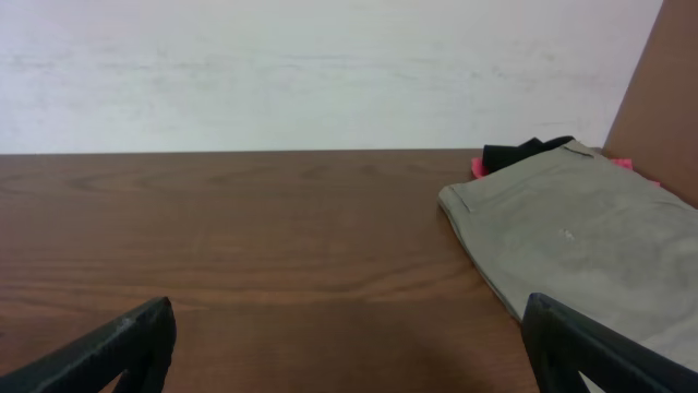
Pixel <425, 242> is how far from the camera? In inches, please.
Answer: 15.9 inches.
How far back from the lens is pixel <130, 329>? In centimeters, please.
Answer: 7.9 centimeters.
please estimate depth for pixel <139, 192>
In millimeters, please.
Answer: 478 millimeters.
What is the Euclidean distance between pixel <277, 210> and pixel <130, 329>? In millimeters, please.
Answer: 376 millimeters.
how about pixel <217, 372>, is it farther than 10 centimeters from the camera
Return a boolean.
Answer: True
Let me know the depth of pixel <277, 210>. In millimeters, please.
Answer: 453 millimeters.
